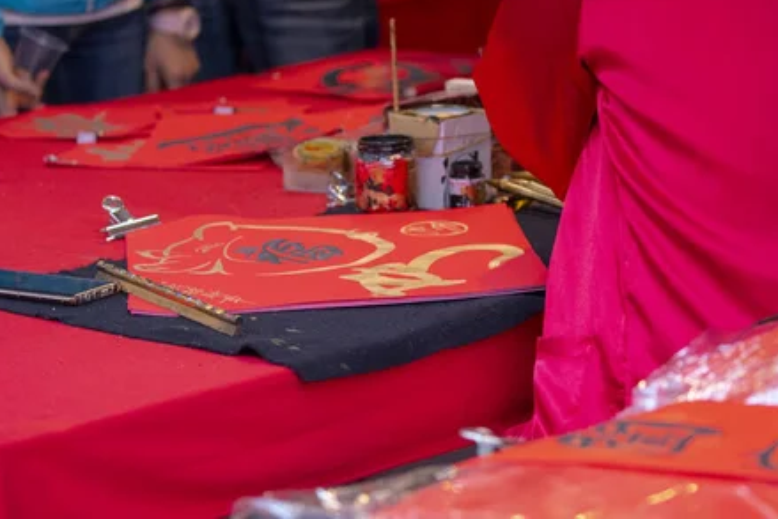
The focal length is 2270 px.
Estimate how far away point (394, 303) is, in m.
1.852
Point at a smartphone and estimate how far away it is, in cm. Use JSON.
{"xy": [27, 286], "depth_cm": 187.1}
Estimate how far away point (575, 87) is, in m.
1.880
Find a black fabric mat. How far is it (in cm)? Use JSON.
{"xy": [319, 328], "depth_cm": 179.5}
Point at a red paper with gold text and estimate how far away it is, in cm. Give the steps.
Location: (335, 259)
Edge pixels: (130, 263), (534, 255)
Size in pixels = √((534 − 130)² + (263 − 255)²) = 404 px
Physical size ≈ 35.3 cm
Depth = focal length × physical size ÷ size in pixels = 2270 × 35.3 ÷ 404 = 198.3 cm
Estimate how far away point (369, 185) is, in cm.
214.5
